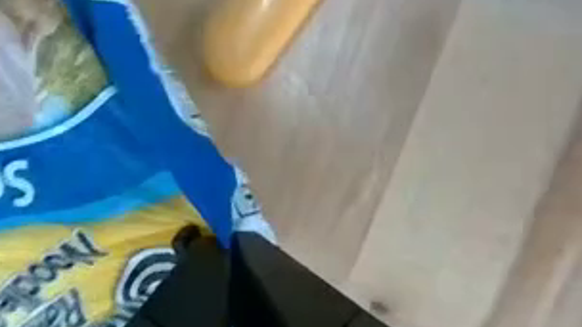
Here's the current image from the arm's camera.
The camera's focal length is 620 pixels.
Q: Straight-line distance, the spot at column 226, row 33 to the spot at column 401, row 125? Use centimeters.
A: approx. 4.6 cm
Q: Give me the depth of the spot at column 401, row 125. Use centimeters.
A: approx. 15.2 cm
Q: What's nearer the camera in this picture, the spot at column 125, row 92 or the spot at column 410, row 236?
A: the spot at column 125, row 92
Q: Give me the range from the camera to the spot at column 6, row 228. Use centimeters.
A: approx. 11.6 cm
